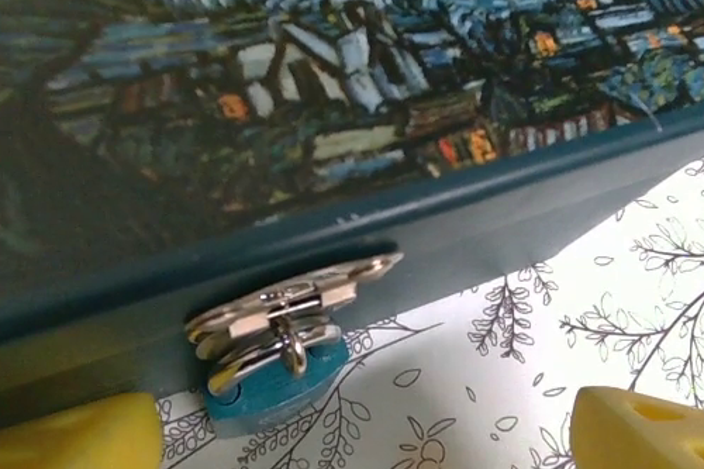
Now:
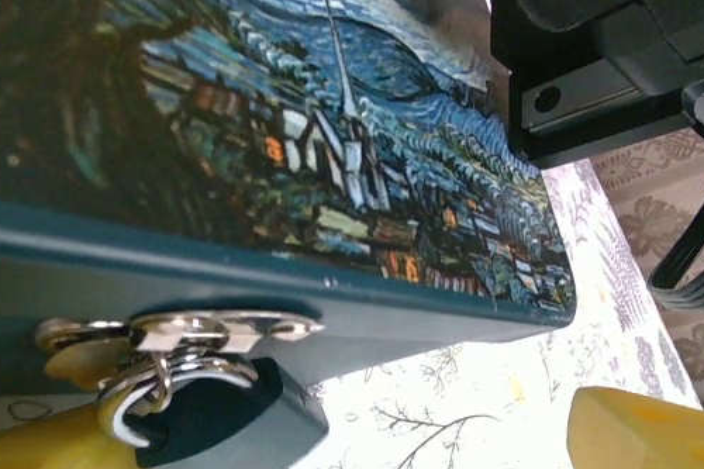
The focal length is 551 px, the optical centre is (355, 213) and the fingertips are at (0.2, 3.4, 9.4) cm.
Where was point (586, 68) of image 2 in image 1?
out of view
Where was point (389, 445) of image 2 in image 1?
[667, 285]
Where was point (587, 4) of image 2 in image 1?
out of view
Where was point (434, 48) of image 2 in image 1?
out of view
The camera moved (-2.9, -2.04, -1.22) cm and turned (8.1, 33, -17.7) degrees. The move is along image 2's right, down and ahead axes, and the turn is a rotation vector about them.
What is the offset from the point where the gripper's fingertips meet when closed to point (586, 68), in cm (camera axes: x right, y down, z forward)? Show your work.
Match in image 1: out of view, so can't triangulate
Depth ≈ 10.8 cm
Right of the camera = (x - centre x) * depth / focal length = (586 - 355) * 10.8 / 551 = 4.5 cm
Down from the camera = (y - centre y) * depth / focal length = (68 - 213) * 10.8 / 551 = -2.8 cm
Offset = (right, down, depth) - fingertips = (4.5, -2.8, 10.8) - (0.2, 3.4, 9.4) = (4.3, -6.2, 1.4) cm
Between the fingers? no
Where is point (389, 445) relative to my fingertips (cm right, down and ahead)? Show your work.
Match in image 1: (667, 285)
Lens distortion: small
Corrected for the turn = (667, 285) rotated by (-8.1, -33, 17.7) degrees = (286, 391)
Parallax in x = 286 - 389 = -103 px
Pixels from centre = 286 - 355 = -69 px
Depth = (focal length * move right - pixels from centre * move ahead) / parallax = (551 * (-2.9) - (-69) * (-1.22)) / (-103) = (-1597.9 - 84.18) / (-103) = -1682.08 / (-103) = 16.3 cm
Right of the camera = (x - centre x) * depth / focal length = (389 - 355) * 16.3 / 551 = 1.0 cm
Down from the camera = (y - centre y) * depth / focal length = (445 - 213) * 16.3 / 551 = 6.9 cm
Offset = (right, down, depth) - fingertips = (1.0, 6.9, 16.3) - (0.2, 3.4, 9.4) = (0.8, 3.5, 6.9) cm
Between the fingers? no
